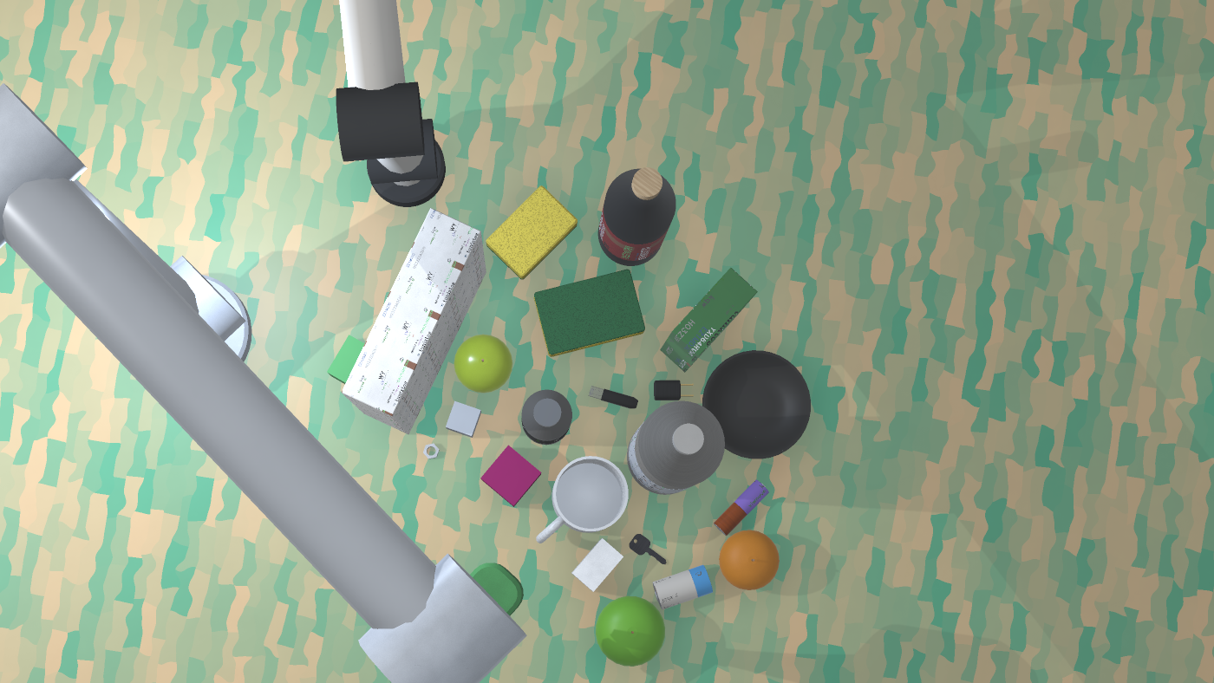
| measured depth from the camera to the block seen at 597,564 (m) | 2.11 |
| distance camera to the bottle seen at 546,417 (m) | 2.04 |
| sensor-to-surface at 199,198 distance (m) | 2.18 |
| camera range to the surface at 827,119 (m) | 2.22 |
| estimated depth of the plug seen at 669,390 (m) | 2.15 |
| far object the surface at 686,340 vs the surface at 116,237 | surface at 686,340 |
